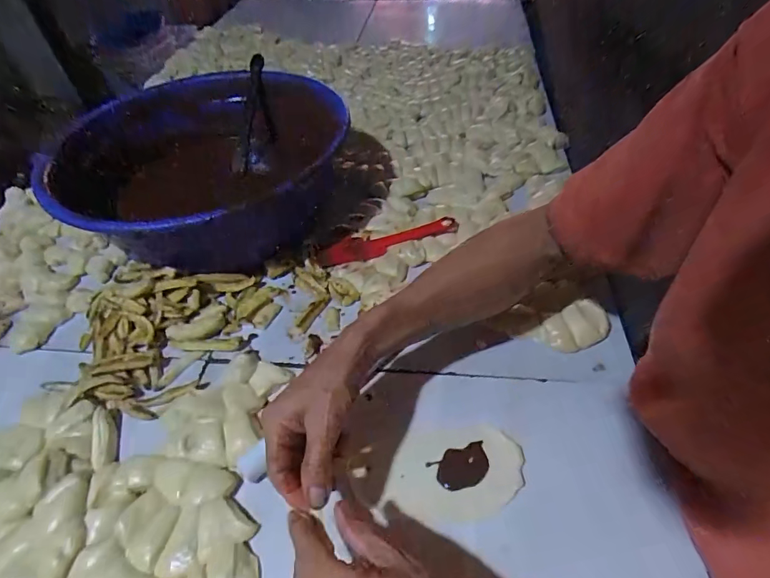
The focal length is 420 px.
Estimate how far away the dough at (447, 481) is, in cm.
40.6
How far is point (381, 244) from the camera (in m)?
0.595
